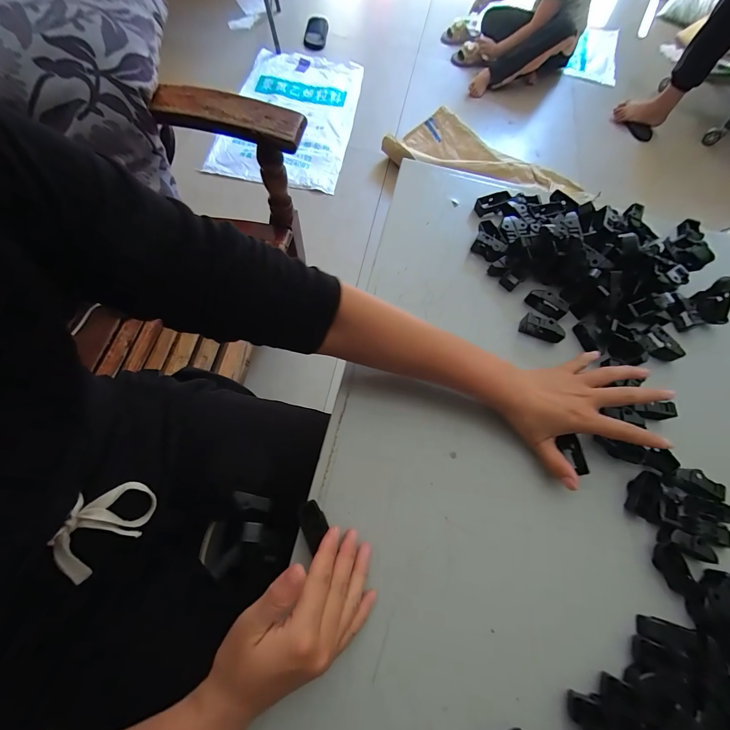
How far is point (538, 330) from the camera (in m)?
0.383
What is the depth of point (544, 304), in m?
0.402
